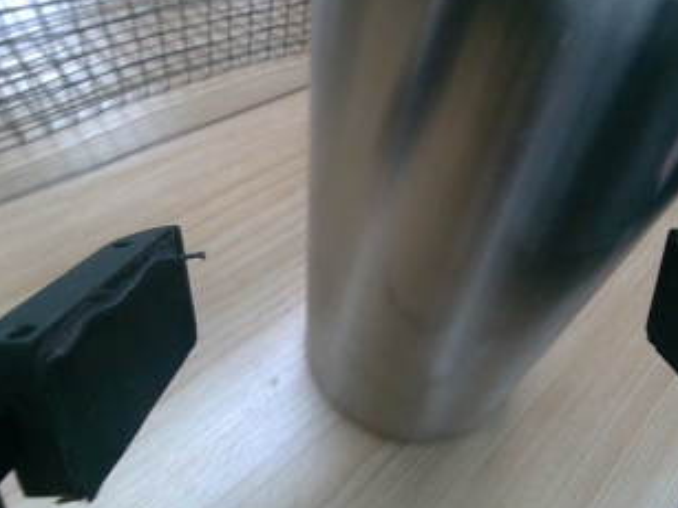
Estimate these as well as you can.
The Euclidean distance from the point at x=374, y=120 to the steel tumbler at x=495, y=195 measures 2.7 centimeters.
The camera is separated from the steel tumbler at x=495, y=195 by 8.7 centimeters.
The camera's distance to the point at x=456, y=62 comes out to 7.3 centimeters.
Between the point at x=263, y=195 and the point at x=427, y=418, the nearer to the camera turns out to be the point at x=427, y=418.
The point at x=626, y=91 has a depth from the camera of 6.8 centimeters.
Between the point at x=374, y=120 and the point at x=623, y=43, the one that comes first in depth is the point at x=623, y=43.
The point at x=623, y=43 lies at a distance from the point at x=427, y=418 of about 12.8 centimeters.
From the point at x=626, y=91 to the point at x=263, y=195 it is 19.4 centimeters.
